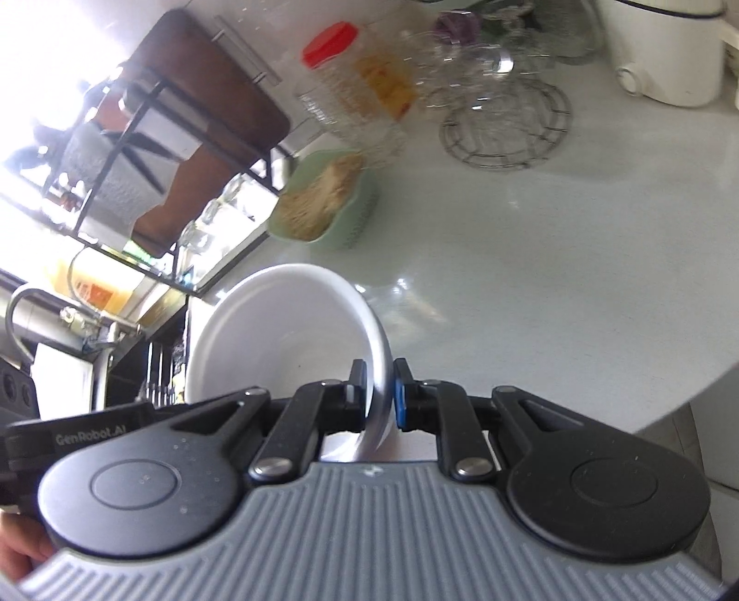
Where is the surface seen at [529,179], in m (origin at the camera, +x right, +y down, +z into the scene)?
(0.165, -0.111, 0.324)

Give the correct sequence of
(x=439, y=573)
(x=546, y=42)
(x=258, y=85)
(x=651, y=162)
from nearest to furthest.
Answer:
1. (x=439, y=573)
2. (x=651, y=162)
3. (x=546, y=42)
4. (x=258, y=85)

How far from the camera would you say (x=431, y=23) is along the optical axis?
350mm

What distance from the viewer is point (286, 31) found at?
0.400 m

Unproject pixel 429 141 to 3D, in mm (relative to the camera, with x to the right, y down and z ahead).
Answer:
(74, -192, 427)

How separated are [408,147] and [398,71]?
12.3 cm

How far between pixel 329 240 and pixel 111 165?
33.5 cm

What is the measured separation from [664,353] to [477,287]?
0.614 feet

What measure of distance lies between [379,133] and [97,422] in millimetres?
431

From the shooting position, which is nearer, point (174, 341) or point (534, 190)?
point (534, 190)

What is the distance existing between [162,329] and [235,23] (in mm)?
684

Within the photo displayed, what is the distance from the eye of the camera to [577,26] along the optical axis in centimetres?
27.8

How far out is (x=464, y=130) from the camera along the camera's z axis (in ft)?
1.300

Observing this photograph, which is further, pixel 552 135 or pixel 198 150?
pixel 198 150

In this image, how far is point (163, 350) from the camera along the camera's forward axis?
759mm

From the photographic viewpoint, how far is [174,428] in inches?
2.58

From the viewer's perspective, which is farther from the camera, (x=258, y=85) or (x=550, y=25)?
(x=258, y=85)

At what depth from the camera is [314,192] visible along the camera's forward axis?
394mm

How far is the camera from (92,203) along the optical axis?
37.9 cm

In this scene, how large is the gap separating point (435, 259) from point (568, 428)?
29.4 centimetres

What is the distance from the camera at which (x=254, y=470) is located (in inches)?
2.09

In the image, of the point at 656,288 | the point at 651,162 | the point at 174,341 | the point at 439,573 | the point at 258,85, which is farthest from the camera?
the point at 174,341

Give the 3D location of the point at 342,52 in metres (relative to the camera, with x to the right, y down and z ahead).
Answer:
(-0.041, -0.309, 0.381)
